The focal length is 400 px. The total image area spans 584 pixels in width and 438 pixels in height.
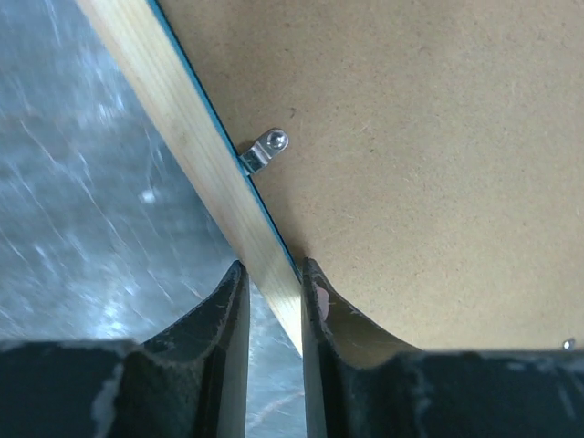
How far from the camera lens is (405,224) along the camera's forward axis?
6.21 inches

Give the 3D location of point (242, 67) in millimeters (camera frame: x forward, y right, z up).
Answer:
(120, -15, 46)

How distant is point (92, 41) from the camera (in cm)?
10.9

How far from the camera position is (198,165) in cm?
12.6

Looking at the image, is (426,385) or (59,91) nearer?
(426,385)

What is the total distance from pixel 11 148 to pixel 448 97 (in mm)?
142

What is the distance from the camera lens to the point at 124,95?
118 millimetres

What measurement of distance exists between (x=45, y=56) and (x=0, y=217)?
0.191ft

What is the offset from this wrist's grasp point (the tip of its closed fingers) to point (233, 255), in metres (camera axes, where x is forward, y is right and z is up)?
(0.008, -0.017, 0.005)

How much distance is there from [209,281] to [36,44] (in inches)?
3.91

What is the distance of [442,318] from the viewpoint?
7.37 inches

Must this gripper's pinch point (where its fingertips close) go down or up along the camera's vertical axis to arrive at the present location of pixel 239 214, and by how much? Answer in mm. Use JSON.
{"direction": "up", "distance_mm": 20}

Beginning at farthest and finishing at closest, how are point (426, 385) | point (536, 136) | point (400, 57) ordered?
point (536, 136) → point (400, 57) → point (426, 385)

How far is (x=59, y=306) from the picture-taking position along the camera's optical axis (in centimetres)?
15.3

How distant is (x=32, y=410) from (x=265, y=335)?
53mm

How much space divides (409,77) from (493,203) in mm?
65

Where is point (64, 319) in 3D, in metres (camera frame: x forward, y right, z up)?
(0.157, -0.093, -0.041)

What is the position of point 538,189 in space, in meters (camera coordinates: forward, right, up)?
(0.159, 0.098, 0.012)

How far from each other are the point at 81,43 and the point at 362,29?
82mm

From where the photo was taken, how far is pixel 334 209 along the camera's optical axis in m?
0.150

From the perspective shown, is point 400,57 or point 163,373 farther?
point 400,57

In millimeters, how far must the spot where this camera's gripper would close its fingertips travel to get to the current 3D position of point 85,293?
76

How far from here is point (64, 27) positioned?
0.106 m

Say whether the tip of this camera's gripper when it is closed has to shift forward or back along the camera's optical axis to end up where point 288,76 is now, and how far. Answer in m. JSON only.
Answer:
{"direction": "back", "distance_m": 0.026}

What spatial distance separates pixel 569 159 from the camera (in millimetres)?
155

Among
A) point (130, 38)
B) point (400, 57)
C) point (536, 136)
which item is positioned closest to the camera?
point (130, 38)

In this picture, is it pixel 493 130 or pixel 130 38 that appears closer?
pixel 130 38
